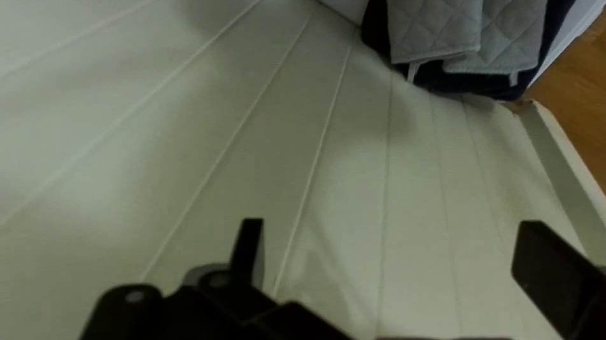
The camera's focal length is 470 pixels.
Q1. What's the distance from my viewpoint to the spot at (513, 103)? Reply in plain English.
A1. The camera is 104.9cm from the spot at (513, 103).

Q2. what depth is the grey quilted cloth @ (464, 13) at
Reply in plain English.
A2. About 73.5cm from the camera.

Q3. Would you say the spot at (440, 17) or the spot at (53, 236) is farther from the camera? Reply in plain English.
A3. The spot at (440, 17) is further away.

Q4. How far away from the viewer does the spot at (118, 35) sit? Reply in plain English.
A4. About 46.6cm from the camera.

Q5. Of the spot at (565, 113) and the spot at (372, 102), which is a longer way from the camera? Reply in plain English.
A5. My answer is the spot at (565, 113).

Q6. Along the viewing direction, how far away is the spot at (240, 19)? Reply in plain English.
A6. 67.1cm or so.

